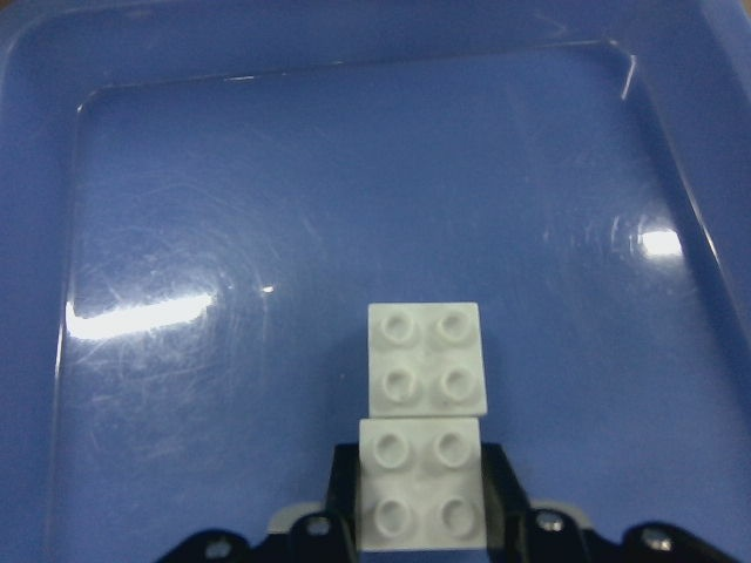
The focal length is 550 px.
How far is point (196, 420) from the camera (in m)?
0.16
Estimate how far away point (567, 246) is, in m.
0.19
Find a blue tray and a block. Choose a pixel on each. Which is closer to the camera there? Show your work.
Blue tray: pixel (230, 173), depth ≈ 19.6 cm
Block: pixel (426, 370), depth ≈ 15.1 cm
Compare the depths: 15.1 < 19.6
Closer: block
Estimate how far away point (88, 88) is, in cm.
20.4
